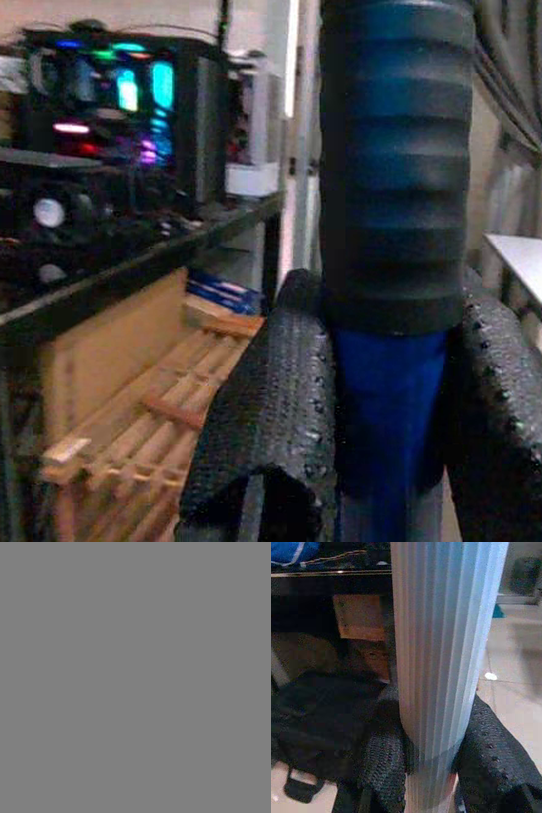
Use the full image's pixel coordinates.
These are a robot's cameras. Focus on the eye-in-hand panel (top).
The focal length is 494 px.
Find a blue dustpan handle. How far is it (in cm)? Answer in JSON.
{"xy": [389, 139], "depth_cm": 6.5}
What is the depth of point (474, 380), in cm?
6.7
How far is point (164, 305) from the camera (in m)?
1.062
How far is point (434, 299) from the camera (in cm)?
6.8
